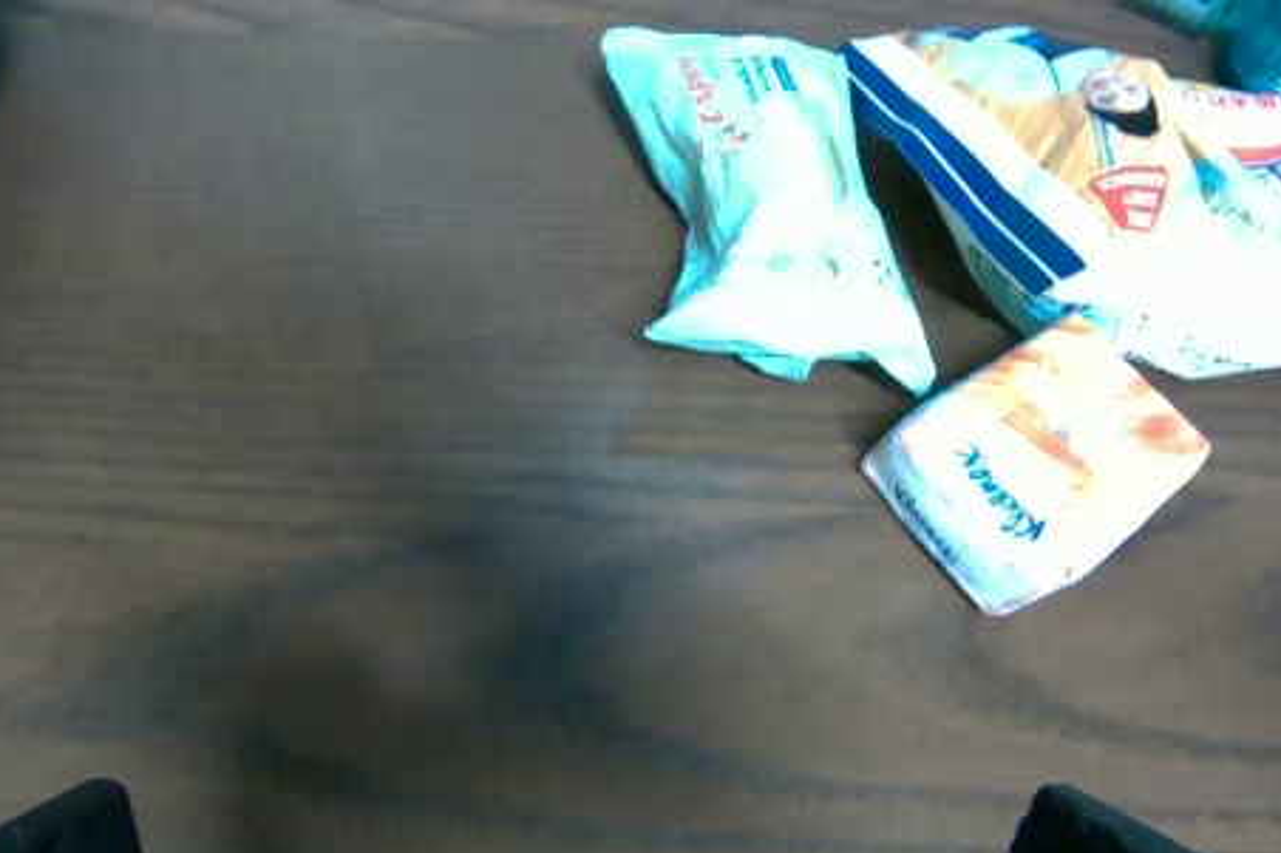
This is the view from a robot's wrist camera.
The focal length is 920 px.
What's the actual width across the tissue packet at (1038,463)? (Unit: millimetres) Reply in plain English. The tissue packet at (1038,463) has a width of 75 mm.
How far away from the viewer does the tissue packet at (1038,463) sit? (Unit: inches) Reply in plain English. The z-distance from the camera to the tissue packet at (1038,463) is 9.3 in.
